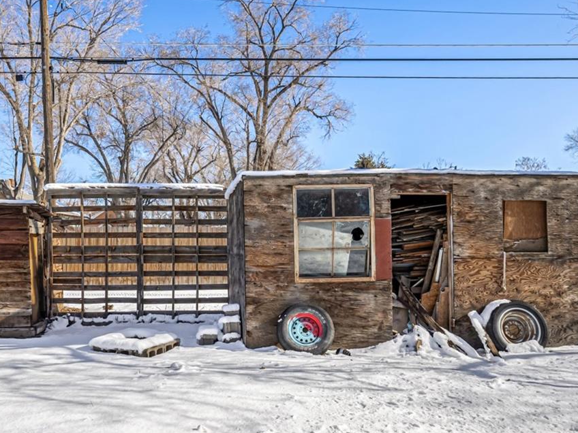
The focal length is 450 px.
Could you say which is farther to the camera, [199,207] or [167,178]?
[167,178]

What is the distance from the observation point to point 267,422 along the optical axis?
3916 millimetres

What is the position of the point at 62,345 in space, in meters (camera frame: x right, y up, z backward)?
(-3.75, -2.14, -6.77)

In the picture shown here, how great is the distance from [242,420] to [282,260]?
3.64m

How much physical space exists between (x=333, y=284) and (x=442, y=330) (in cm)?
190

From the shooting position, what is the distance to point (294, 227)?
24.4 ft

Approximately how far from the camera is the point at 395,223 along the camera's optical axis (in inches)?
354

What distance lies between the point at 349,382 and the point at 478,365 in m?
2.20

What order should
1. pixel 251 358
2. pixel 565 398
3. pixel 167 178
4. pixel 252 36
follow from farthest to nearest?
pixel 167 178
pixel 252 36
pixel 251 358
pixel 565 398

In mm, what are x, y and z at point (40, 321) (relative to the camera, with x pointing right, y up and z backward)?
(-4888, -2072, -7993)

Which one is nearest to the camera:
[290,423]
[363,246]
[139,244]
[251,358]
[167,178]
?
[290,423]

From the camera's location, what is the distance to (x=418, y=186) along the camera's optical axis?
811 centimetres

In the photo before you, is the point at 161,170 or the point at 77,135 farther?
the point at 161,170

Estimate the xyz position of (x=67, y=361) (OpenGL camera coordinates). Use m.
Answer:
(-3.07, -2.02, -5.66)

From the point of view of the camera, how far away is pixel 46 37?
448 inches

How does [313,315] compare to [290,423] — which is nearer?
[290,423]

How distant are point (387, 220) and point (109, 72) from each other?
13802mm

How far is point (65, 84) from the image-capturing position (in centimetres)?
1908

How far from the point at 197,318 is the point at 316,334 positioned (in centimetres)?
328

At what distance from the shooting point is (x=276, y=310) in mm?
7299

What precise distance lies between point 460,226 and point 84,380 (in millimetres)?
6428

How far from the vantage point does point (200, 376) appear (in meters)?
5.26

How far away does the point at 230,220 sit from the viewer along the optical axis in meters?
9.16
